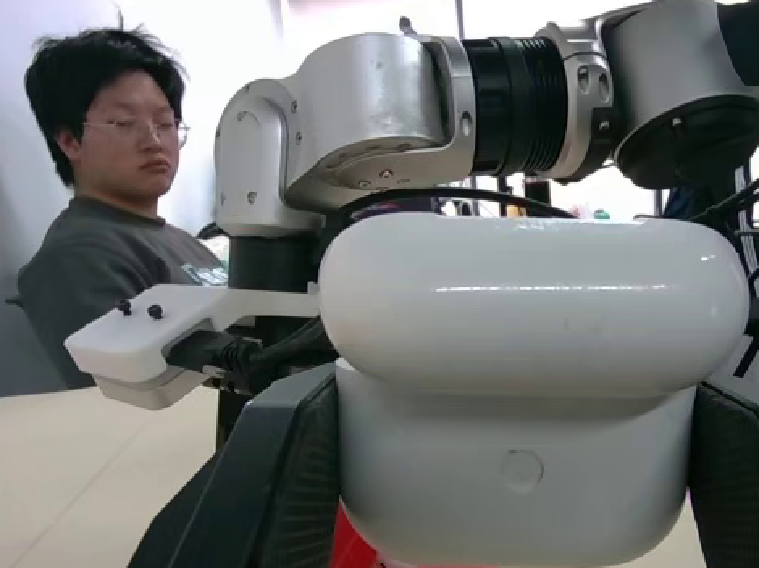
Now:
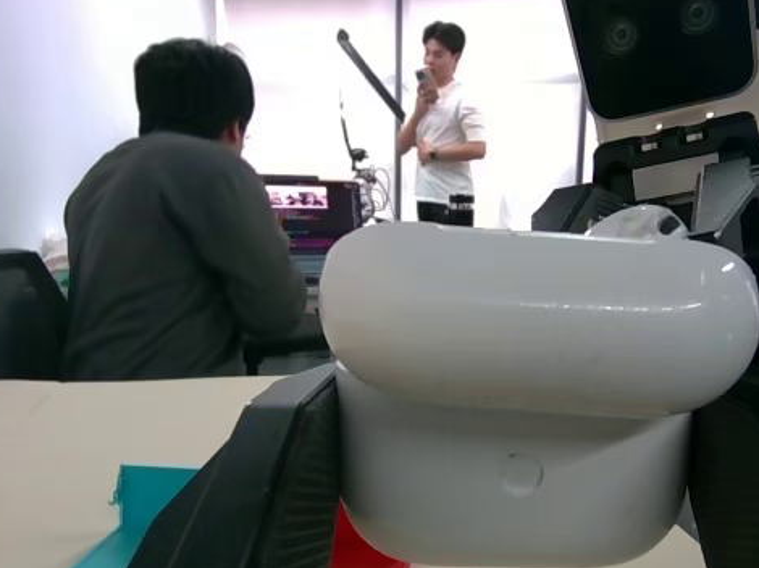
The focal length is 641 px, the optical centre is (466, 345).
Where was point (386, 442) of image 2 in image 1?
moved
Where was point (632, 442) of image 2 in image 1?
moved
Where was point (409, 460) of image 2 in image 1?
moved
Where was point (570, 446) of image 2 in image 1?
moved
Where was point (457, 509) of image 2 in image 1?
moved
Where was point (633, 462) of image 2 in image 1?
moved
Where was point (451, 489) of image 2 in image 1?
moved
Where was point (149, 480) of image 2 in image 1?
hidden
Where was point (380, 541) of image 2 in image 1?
on the gripper
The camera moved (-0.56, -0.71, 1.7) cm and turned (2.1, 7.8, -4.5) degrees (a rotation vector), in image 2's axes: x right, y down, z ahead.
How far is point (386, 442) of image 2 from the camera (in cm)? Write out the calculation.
In image 1: it moved, so can't triangulate
Depth: about 8.6 cm
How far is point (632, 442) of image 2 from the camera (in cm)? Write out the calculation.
In image 1: it moved, so can't triangulate
Depth: about 8.5 cm
